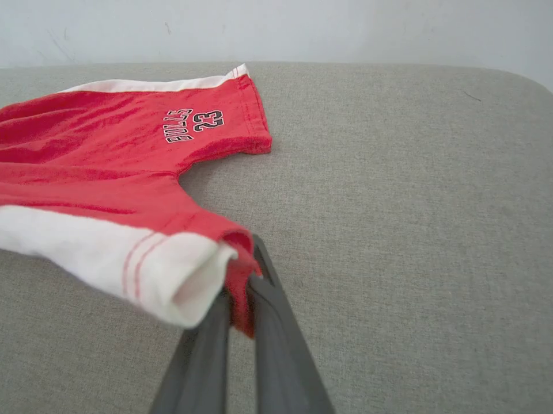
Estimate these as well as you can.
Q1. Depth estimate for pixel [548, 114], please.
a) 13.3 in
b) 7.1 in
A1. a) 13.3 in

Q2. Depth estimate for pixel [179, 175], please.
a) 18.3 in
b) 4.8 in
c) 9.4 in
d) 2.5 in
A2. c) 9.4 in

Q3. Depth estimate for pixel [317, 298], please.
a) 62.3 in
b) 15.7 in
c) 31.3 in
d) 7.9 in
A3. d) 7.9 in

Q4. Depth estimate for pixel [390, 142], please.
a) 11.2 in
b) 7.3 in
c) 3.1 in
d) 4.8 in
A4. a) 11.2 in

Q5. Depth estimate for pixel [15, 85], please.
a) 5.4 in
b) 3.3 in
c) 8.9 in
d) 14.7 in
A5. d) 14.7 in

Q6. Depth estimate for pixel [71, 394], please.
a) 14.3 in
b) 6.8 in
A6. b) 6.8 in

